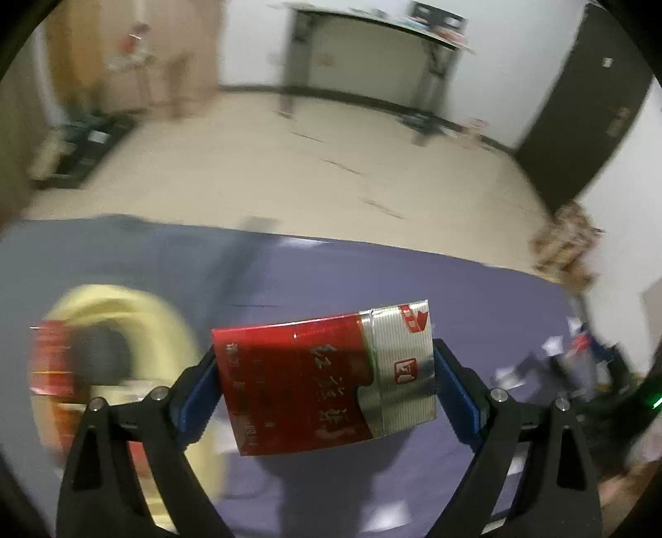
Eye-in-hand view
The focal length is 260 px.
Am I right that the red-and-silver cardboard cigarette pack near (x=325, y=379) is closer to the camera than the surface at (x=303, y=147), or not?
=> Yes
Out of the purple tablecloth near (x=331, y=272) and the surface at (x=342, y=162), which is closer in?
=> The purple tablecloth near (x=331, y=272)
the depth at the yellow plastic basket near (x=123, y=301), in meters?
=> Approx. 0.201 meters
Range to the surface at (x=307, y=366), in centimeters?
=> Approx. 8.9 centimeters
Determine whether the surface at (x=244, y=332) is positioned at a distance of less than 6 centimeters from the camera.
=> No
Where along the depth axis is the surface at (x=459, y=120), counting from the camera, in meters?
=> Approx. 1.432 meters
